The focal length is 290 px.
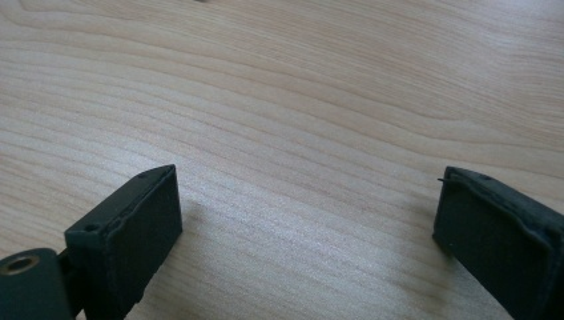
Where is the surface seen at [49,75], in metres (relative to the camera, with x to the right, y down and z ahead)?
(-0.107, -0.039, 0.132)

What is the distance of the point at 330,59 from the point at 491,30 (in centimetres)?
8.5

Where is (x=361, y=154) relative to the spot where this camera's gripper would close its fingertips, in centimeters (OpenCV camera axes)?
(2.3, -0.9, 0.3)

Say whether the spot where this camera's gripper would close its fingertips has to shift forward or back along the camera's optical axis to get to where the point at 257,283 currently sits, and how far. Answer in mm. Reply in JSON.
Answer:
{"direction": "back", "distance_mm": 18}

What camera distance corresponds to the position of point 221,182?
0.110 meters

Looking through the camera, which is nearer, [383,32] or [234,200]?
[234,200]

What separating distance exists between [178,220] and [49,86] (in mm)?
95

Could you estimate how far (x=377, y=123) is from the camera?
0.397ft

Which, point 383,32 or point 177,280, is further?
point 383,32

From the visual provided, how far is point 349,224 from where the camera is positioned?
4.04 inches

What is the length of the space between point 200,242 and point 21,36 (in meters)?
0.142

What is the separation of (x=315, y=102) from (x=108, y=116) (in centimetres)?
8.9

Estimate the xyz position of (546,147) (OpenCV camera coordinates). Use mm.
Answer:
(107, -5, 117)

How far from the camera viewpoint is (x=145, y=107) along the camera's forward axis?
124mm

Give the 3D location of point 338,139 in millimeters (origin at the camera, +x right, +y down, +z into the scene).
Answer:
(23, -8, 118)

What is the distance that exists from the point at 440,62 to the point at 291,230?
4.18 inches

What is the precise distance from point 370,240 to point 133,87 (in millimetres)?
118

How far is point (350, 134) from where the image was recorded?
0.390ft

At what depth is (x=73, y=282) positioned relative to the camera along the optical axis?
0.054 m

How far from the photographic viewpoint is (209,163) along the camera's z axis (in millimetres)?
113

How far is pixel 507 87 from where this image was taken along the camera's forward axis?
0.425ft

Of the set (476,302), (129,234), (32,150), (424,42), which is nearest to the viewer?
(129,234)

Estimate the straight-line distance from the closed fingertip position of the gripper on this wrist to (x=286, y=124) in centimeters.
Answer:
2.4

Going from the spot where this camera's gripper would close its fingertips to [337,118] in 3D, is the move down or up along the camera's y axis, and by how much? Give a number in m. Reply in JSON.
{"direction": "up", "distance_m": 0.024}

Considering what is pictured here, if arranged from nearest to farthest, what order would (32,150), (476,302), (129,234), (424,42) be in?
(129,234) < (476,302) < (32,150) < (424,42)

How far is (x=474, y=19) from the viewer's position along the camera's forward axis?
148mm
